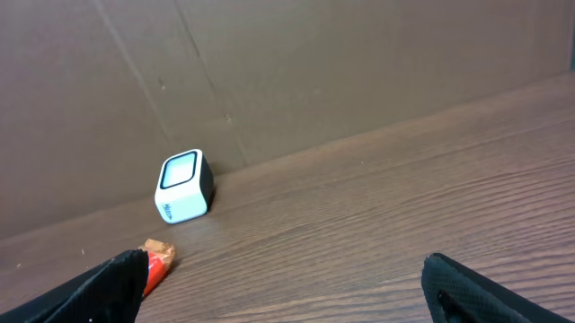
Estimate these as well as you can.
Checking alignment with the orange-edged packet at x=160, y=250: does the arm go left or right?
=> left
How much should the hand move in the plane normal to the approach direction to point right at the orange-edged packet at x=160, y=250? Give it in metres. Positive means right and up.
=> (-0.190, -0.235)
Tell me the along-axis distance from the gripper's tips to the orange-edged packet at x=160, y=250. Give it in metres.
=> 0.268
